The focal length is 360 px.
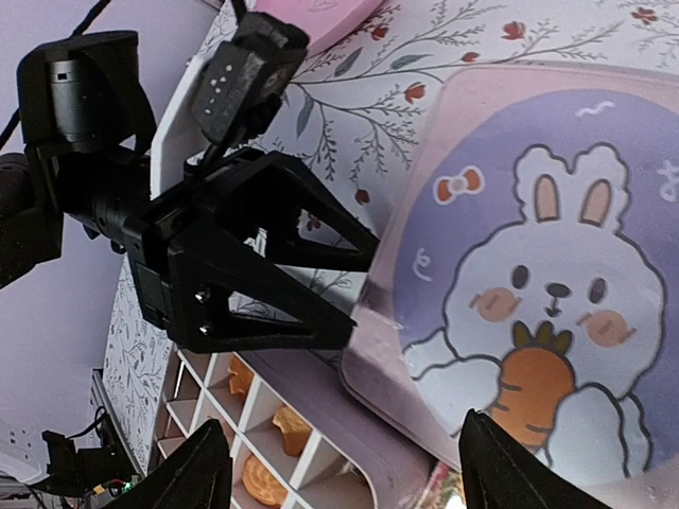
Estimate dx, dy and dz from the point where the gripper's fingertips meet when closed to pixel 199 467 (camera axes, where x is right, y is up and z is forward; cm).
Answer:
(-3.6, -0.1, -1.9)

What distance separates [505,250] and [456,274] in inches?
0.93

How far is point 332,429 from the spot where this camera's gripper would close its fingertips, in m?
0.050

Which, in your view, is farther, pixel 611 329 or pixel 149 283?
pixel 149 283

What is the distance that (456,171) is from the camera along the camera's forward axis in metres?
0.162

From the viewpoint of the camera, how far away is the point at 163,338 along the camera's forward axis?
14.13 inches

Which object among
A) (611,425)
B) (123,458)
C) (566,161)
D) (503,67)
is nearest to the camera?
(611,425)

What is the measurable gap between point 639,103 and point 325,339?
170 millimetres

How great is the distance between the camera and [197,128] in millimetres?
142

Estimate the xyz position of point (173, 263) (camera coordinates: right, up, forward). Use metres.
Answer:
(-0.065, -0.004, 0.130)

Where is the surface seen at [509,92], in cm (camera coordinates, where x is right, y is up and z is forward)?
(8.1, 7.6, 14.9)

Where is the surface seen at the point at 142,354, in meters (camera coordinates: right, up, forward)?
(-0.248, -0.129, 0.395)

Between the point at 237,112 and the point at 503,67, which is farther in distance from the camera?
the point at 503,67

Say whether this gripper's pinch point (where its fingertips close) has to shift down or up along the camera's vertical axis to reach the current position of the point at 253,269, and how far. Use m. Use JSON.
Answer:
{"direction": "up", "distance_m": 0.045}

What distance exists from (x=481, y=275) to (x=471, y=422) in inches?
2.66

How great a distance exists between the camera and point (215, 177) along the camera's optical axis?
165 mm

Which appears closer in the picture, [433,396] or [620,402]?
[620,402]

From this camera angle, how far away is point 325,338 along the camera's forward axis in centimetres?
14.9

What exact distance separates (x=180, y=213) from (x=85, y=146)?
0.078 m

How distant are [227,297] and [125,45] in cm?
14.0

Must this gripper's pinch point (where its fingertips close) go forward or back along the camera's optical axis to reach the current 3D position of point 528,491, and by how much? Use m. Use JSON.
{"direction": "back", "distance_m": 0.038}

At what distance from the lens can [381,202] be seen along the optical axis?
0.684 feet

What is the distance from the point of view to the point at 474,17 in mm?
186

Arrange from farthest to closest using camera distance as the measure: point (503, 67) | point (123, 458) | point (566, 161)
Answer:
point (123, 458) > point (503, 67) > point (566, 161)

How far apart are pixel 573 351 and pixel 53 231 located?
260 millimetres

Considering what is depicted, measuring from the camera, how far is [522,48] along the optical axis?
16.4 centimetres

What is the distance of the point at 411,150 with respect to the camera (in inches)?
7.93
